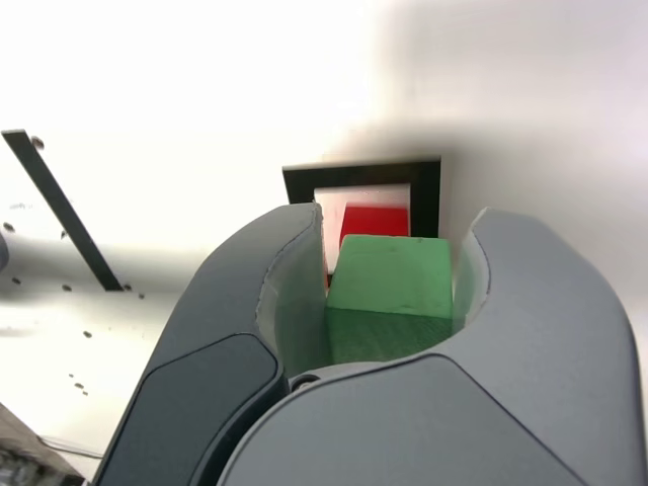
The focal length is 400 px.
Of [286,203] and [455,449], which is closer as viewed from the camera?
[455,449]

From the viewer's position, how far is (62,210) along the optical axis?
302 mm

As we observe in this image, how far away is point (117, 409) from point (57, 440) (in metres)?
0.199

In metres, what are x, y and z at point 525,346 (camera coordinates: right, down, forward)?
(0.032, 0.016, 0.062)

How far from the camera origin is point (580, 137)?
21.1 cm

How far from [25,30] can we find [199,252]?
6.68 inches

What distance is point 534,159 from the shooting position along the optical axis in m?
0.222

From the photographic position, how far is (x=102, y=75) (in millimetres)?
231

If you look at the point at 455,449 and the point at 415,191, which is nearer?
the point at 455,449

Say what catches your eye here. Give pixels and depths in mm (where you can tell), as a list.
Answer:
- green cube (390, 294)
- red cube (375, 219): 247 mm

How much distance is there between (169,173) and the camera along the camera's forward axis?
0.266m

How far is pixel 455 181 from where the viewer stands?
238 millimetres

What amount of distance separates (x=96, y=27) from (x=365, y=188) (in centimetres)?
17.6

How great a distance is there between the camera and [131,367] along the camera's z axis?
428 mm

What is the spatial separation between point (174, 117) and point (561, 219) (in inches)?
9.69

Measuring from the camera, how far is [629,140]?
8.20 inches

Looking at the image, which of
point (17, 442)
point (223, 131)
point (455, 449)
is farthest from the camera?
point (17, 442)

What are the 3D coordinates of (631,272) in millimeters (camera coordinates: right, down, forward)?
(205, 19, 259)
